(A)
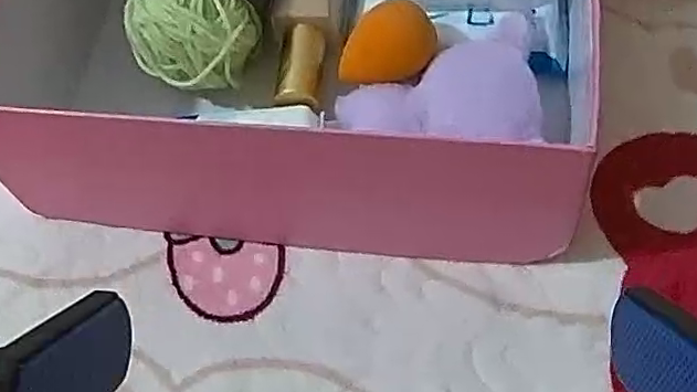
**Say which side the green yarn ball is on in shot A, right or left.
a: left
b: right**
a

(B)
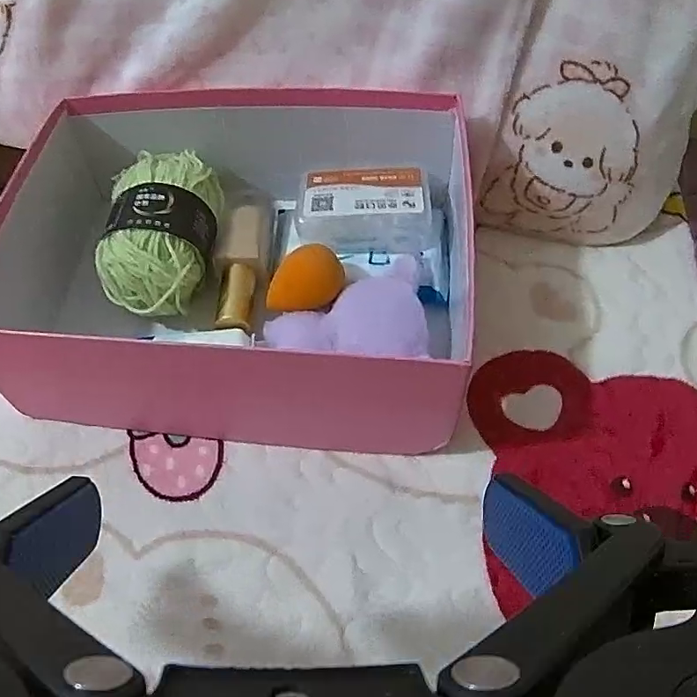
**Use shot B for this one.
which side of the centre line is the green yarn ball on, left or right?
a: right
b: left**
b

